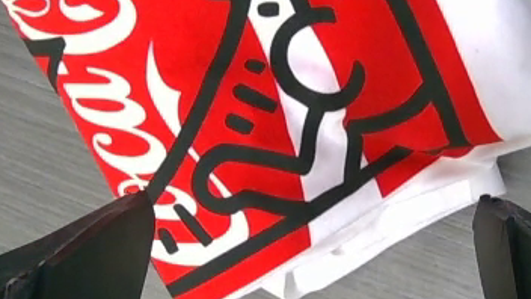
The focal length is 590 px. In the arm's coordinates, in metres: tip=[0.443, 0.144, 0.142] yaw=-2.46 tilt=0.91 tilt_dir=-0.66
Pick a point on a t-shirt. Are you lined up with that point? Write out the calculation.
T-shirt: at (287, 11)
Where the gripper would land if lowered vertically: (383, 187)
Gap right in the picture ~ -0.038 m
Gap up in the picture ~ 0.072 m
Picture right, in the arm's axes = (cos(yaw), sin(yaw)) = (cos(-2.46), sin(-2.46)) = (-0.777, -0.630)
Picture up, in the arm's axes = (-sin(yaw), cos(yaw)) = (0.630, -0.777)
Move = gap right * picture right + gap up * picture up = -0.038 * (-0.777, -0.630) + 0.072 * (0.630, -0.777) = (0.075, -0.032) m
Target = tip + move = (0.443, 0.144) + (0.075, -0.032) = (0.518, 0.112) m
Length of the move = sqrt(0.075**2 + (-0.032)**2) = 0.082 m
Lined up (within 0.02 m)? 0.082 >= 0.02, so no
